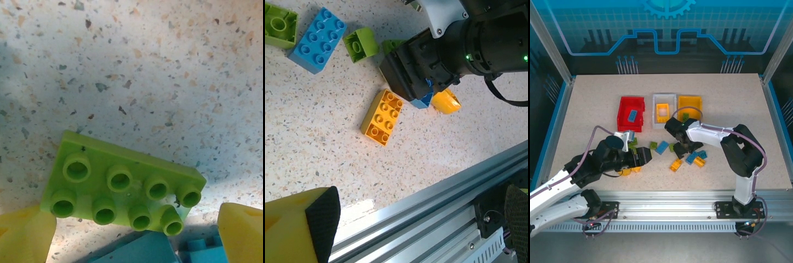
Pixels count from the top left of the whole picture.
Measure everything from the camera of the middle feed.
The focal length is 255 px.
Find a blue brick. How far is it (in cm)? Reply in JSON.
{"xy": [318, 40], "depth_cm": 25.4}
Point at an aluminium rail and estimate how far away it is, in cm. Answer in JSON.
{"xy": [472, 193], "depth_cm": 43.2}
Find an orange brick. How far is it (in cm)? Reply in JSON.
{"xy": [382, 117], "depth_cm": 29.7}
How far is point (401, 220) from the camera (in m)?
0.32
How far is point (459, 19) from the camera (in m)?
0.26
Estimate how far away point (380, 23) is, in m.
0.34
